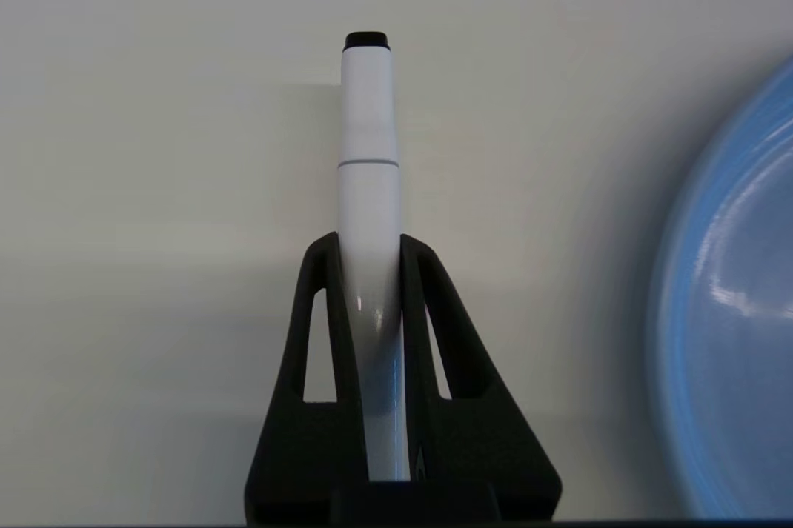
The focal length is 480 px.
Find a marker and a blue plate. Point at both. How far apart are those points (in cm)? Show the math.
Marker: pixel (370, 217), depth ≈ 11.3 cm
Blue plate: pixel (726, 306), depth ≈ 14.2 cm
Offset across the image ≈ 11.1 cm
Depth offset = 14.2 - 11.3 = 2.9 cm
Straight-line distance = sqrt(offset across the image^2 + depth offset^2) = sqrt(11.1^2 + 2.9^2) = 11.5 cm
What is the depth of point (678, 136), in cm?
15.1
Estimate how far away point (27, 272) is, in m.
0.153
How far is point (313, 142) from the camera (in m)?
0.155
